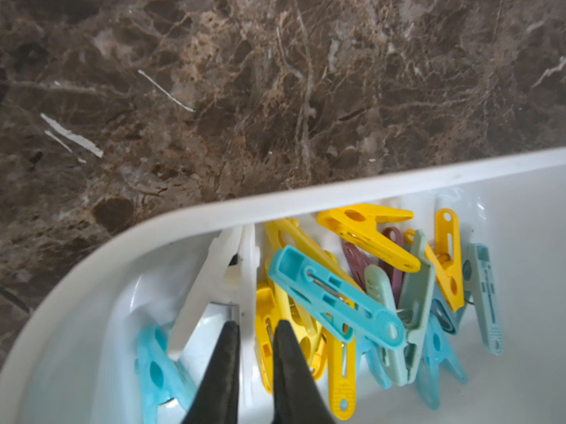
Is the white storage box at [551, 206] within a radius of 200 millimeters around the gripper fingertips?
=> Yep
